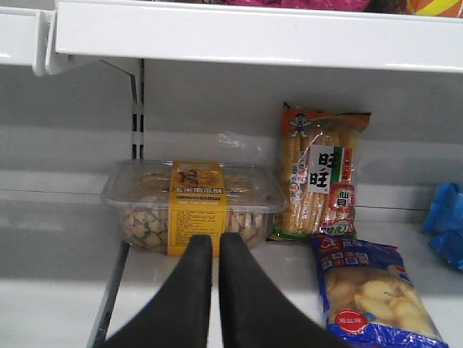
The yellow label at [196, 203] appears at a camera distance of 47 cm.
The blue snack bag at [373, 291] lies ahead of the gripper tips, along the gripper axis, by 24 cm.
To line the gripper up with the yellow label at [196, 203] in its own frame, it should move 2 cm to the left and 14 cm down.
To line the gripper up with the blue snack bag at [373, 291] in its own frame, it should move 18 cm to the right and 21 cm down.
